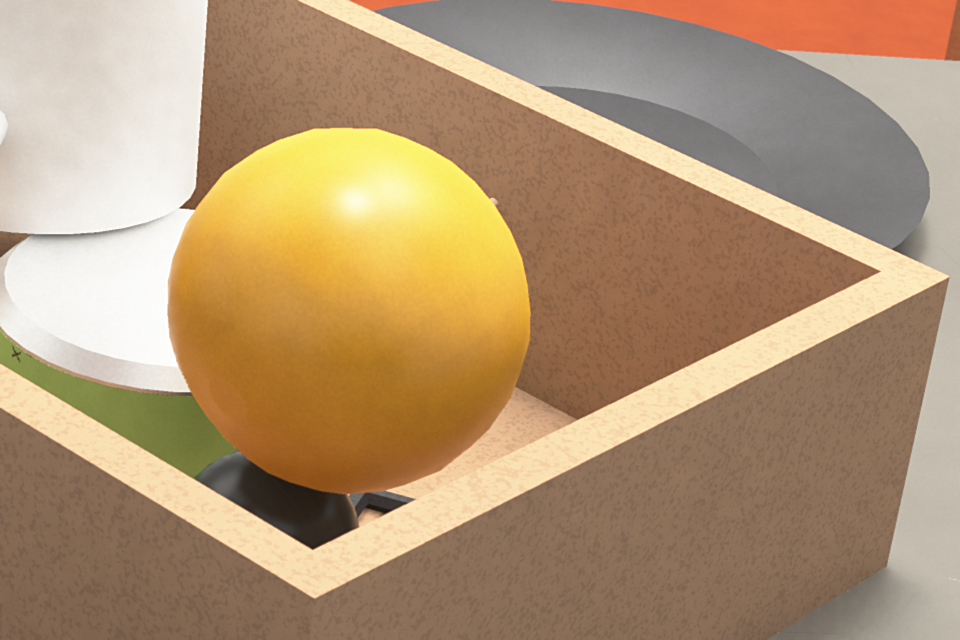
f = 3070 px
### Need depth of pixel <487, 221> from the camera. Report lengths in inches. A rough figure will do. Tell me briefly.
Depth: 24 inches.

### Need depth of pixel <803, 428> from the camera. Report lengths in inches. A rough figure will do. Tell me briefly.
Maybe 25 inches.

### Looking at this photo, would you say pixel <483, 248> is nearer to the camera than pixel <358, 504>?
yes

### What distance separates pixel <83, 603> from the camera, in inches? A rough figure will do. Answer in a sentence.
It's roughly 22 inches from the lens.

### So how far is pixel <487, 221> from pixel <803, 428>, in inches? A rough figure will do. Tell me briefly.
Close to 4 inches.

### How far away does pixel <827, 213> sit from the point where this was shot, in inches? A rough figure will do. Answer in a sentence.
Its depth is about 33 inches.

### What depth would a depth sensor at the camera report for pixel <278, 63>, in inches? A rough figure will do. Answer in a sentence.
It's about 30 inches away.

